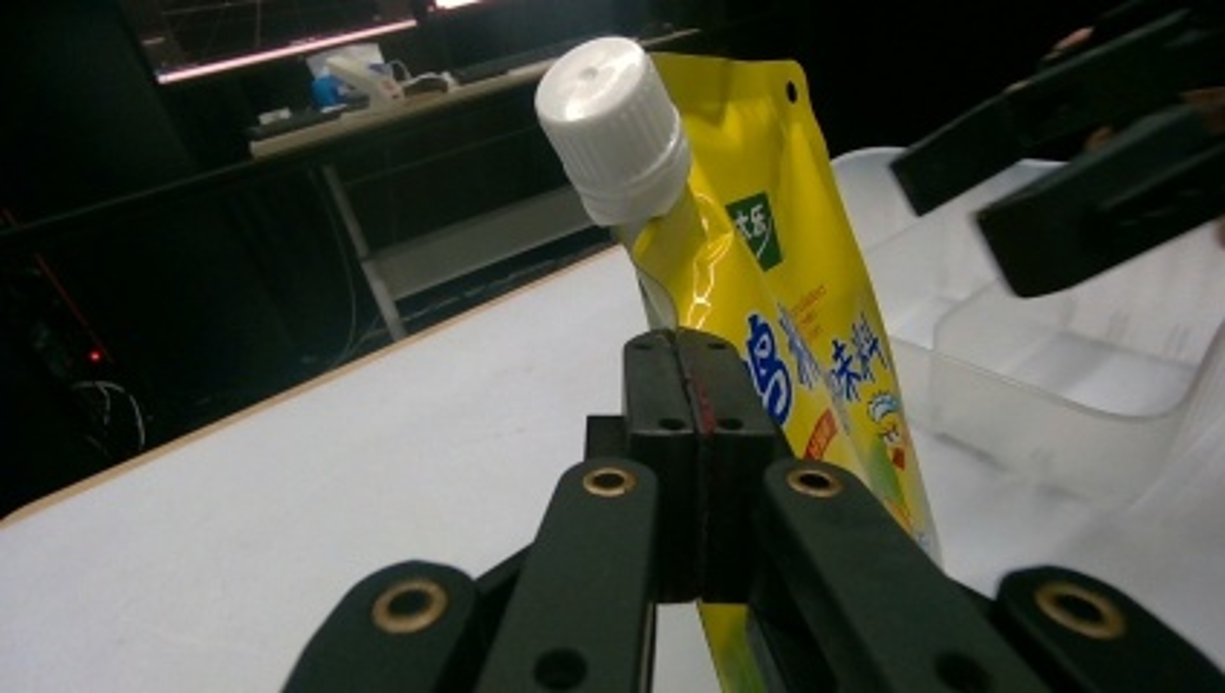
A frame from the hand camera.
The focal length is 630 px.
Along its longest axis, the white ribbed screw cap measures 3.4cm.
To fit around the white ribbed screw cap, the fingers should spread 2.3cm.
